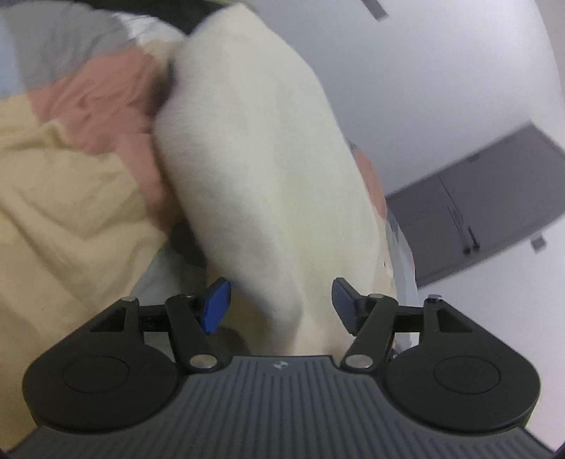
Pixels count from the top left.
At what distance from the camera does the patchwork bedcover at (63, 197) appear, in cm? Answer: That's 12.2 cm.
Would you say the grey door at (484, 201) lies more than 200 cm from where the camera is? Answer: no
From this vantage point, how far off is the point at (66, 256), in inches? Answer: Looks like 4.7 in.
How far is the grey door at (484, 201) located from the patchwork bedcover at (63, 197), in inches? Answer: Best guess: 76.4 in.
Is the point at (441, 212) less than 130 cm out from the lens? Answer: no
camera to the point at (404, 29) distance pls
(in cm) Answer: 119.9 cm, roughly.
